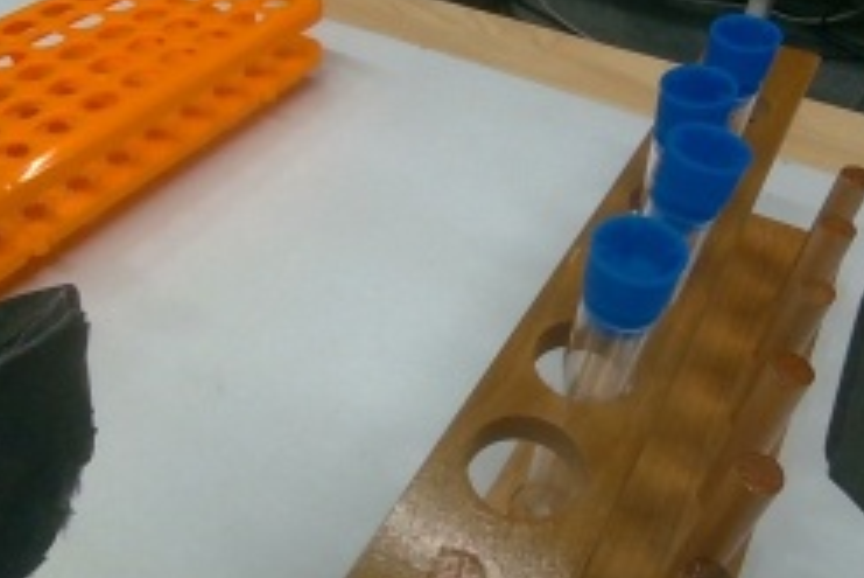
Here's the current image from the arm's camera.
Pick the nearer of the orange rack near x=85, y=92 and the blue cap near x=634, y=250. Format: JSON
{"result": "blue cap"}
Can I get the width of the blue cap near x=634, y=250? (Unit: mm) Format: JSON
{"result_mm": 14}
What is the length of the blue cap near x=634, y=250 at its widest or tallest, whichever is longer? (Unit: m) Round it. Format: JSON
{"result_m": 0.02}
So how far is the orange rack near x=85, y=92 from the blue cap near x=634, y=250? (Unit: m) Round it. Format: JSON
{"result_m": 0.27}
